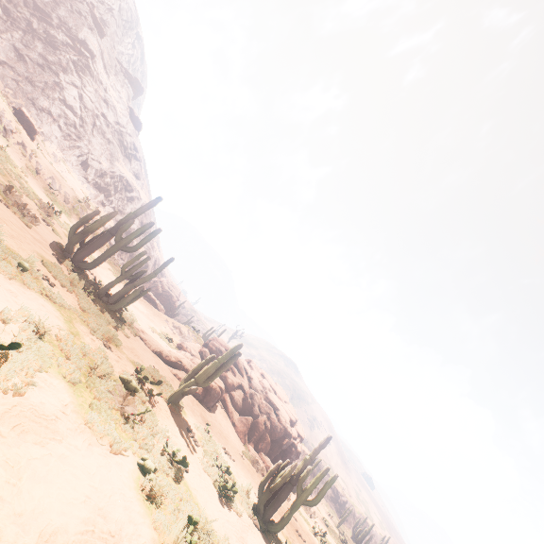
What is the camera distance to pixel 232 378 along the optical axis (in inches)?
925

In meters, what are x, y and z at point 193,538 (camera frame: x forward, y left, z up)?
(5.40, 1.44, -4.81)

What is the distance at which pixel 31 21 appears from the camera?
35.5m

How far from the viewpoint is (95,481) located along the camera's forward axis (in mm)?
4564

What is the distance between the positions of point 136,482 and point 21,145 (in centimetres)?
2642

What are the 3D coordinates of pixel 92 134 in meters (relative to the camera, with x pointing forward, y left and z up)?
(41.23, 24.93, 18.94)

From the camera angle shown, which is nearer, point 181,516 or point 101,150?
point 181,516

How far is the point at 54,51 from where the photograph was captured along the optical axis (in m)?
37.4

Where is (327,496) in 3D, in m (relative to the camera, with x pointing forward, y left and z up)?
(55.99, -10.06, -41.52)

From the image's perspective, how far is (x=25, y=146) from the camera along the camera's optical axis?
2237 centimetres

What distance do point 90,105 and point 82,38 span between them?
10.5 metres

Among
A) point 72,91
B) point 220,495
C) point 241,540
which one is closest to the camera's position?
point 241,540

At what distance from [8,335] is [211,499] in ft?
21.7

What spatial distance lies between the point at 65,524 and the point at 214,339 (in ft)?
75.6

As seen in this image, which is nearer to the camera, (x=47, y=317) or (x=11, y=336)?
(x=11, y=336)

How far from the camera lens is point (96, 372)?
23.6 feet

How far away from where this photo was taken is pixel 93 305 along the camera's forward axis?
38.3ft

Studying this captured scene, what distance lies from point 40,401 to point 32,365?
601 millimetres

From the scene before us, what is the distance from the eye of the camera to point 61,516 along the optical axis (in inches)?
141

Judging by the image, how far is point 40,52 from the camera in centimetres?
3529

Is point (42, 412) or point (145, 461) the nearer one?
point (42, 412)

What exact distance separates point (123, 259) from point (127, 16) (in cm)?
5955

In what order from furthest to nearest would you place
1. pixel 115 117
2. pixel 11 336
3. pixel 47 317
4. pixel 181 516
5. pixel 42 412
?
1. pixel 115 117
2. pixel 47 317
3. pixel 181 516
4. pixel 11 336
5. pixel 42 412
